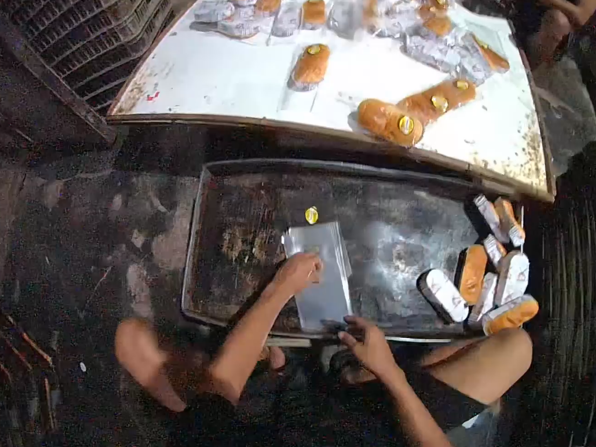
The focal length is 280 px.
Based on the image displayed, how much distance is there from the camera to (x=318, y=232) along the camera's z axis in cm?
64.8

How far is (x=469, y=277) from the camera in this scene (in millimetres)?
561

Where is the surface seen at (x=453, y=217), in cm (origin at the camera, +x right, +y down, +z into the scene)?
(38.7, -2.1, 63.1)

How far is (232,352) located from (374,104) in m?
0.52

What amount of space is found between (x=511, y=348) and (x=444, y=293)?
201 millimetres

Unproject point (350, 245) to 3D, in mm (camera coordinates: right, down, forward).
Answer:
(119, 49, 633)

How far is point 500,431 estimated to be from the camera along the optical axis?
0.56m

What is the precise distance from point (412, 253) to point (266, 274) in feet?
1.12

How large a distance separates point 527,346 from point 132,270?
1100mm

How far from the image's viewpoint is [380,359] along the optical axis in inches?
15.65

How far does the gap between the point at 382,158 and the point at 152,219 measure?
0.74 m

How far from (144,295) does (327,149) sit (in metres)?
0.70

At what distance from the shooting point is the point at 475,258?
571 mm

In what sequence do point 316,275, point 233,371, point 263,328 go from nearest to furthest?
point 233,371 → point 263,328 → point 316,275

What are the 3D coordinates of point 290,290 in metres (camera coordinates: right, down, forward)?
(-0.016, 0.130, 0.544)

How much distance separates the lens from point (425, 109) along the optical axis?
509mm

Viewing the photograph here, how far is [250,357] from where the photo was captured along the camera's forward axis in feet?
1.36

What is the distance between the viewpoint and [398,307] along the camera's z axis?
0.59m

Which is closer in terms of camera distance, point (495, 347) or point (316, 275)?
point (495, 347)

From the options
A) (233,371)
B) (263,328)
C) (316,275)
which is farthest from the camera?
(316,275)

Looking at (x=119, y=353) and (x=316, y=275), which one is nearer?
(x=119, y=353)

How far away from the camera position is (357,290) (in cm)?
60.6
